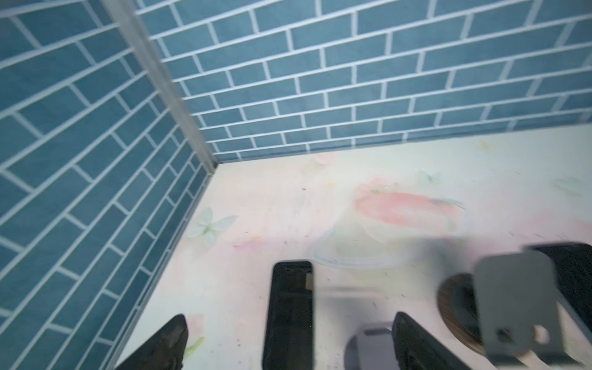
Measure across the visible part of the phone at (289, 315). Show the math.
Physical span: about 6.9 cm
Edges: (267, 315), (313, 315)
Span in pixels = 313 - 267 = 46 px
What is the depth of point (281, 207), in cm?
46.5
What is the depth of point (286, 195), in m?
0.483
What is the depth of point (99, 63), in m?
0.381
